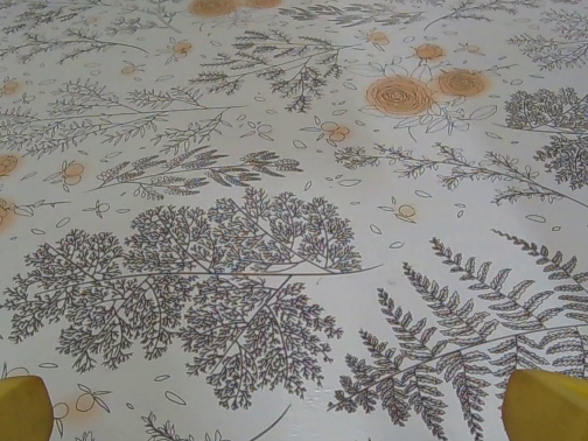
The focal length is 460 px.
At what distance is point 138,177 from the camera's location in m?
0.237

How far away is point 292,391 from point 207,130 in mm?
158

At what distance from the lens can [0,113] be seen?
10.86 inches

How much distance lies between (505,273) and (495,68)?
163 millimetres

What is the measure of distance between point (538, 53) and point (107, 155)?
28.3 cm

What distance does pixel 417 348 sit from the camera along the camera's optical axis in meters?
0.176

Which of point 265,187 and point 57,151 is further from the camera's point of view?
point 57,151

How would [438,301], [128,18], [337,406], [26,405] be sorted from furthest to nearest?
1. [128,18]
2. [438,301]
3. [337,406]
4. [26,405]

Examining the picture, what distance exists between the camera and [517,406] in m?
0.091

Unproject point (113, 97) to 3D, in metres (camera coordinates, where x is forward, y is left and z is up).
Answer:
(0.285, 0.115, 0.079)

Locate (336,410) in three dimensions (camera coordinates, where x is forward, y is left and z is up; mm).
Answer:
(161, -15, -67)

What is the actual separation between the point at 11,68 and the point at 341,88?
0.232m

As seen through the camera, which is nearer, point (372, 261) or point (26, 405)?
point (26, 405)

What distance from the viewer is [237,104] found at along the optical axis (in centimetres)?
27.7

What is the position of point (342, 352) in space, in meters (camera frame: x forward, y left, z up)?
(0.175, -0.018, -0.051)

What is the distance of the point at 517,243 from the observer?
207mm

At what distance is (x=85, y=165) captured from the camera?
24.4 cm

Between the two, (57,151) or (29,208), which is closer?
(29,208)

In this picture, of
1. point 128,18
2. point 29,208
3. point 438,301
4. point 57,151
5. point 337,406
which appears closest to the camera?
point 337,406

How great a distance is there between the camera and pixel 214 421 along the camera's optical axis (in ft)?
0.518

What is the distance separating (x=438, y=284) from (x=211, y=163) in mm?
129

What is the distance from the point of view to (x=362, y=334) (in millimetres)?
179

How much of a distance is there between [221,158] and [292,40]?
130mm
